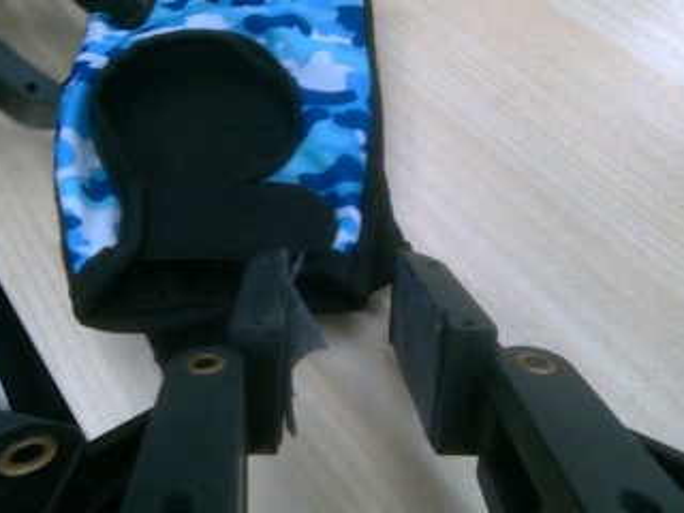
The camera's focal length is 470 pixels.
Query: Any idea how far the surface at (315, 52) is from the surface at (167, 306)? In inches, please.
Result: 3.2 in
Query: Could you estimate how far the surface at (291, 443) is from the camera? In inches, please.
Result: 4.5 in
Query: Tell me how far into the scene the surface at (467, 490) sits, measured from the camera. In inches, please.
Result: 4.3 in
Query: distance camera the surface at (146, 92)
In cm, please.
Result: 11.9 cm
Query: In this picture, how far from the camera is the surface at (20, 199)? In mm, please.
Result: 144 mm
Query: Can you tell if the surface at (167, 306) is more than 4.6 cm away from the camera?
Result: yep
